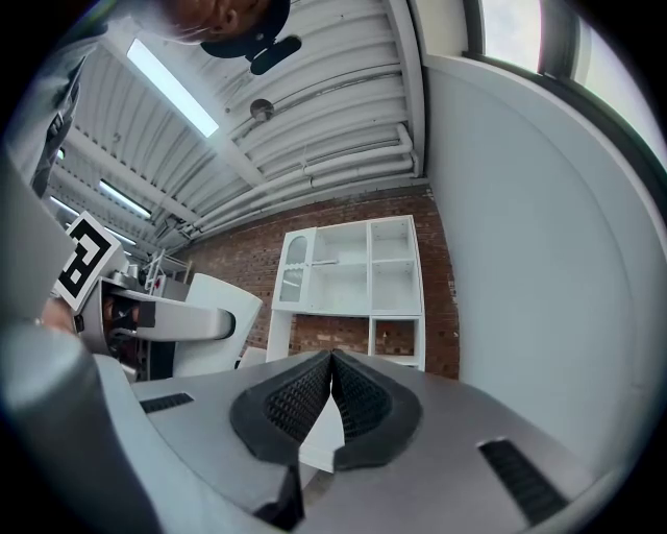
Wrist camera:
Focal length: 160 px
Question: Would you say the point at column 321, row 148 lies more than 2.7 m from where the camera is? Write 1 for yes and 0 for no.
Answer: 0

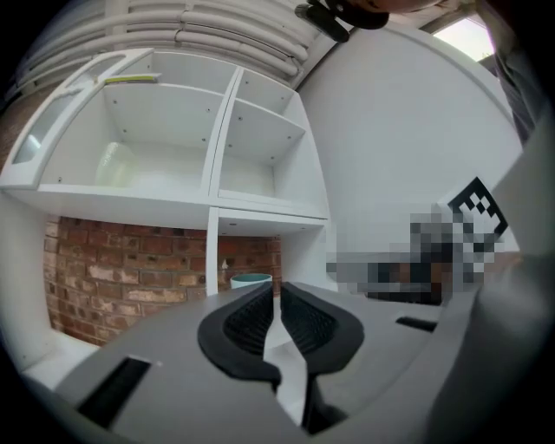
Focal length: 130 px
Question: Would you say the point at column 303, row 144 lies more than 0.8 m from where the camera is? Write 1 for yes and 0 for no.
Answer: 0

